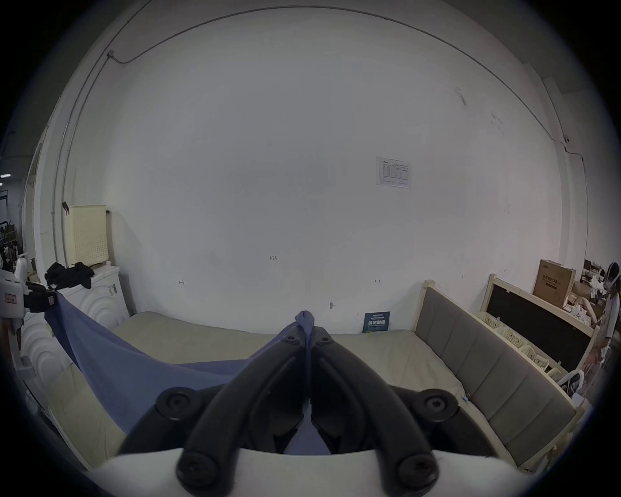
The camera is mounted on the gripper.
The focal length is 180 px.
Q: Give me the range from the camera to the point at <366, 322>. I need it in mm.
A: About 1081 mm
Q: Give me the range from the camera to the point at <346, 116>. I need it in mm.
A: About 862 mm
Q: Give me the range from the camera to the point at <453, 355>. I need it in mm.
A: About 606 mm
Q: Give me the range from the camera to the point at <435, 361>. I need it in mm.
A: About 683 mm
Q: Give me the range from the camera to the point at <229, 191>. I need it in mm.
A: About 926 mm
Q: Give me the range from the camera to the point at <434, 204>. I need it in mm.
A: About 963 mm
